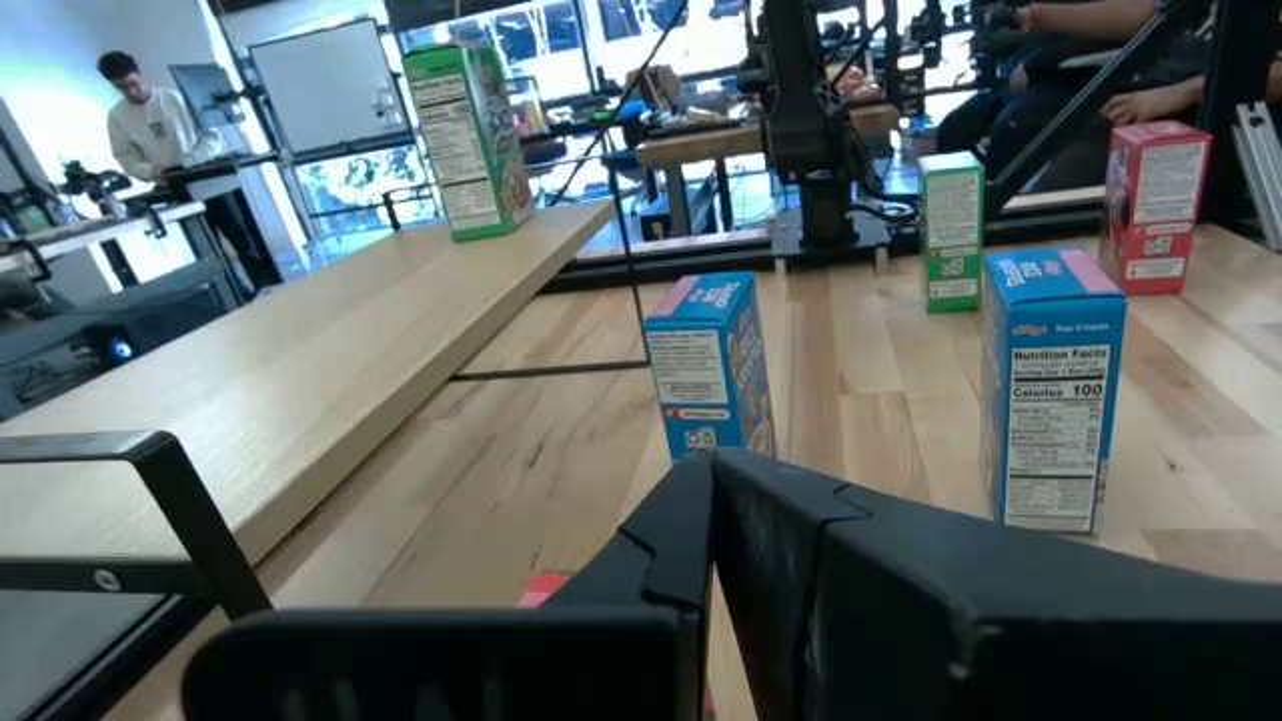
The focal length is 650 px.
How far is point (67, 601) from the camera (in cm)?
40.1
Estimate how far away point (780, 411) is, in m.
0.460
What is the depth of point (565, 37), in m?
3.345
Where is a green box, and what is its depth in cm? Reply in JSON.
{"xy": [451, 71], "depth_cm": 41.0}
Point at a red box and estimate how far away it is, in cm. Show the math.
Pixel: (1158, 151)
Endpoints: (1138, 292), (1163, 120)
Span in pixels = √((1163 − 1138)² + (292 − 120)²) = 174 px
Real span ≈ 13.1 cm
Distance = focal length × real span ÷ span in pixels = 650 × 13.1 ÷ 174 = 48.9 cm
